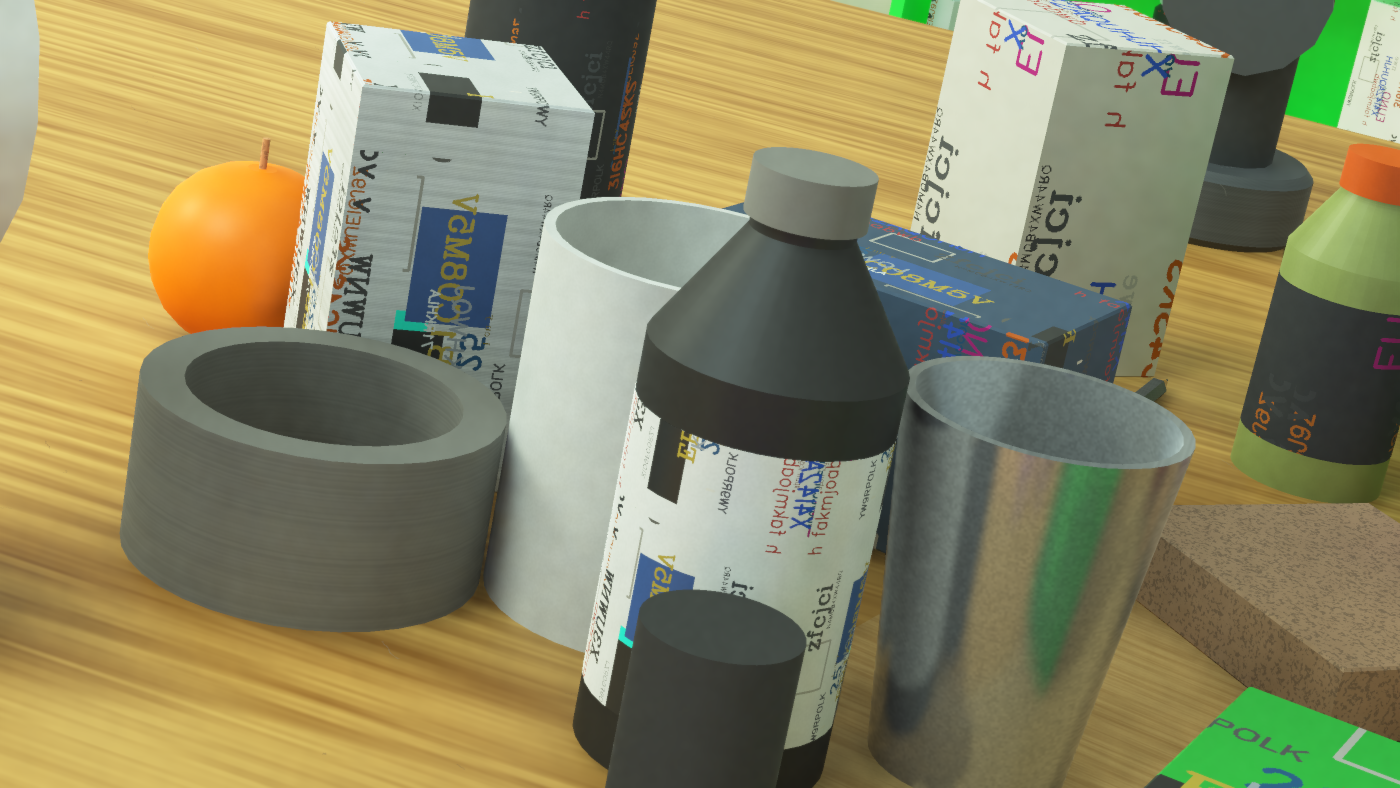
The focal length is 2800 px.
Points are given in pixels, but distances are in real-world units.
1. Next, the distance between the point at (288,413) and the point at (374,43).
Roughly 0.116 m.
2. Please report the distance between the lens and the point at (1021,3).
Around 1.056 m.
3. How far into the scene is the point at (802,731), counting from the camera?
0.681 m or so.
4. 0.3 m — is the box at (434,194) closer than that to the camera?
No
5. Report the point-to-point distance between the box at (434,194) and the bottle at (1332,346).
They're about 0.334 m apart.
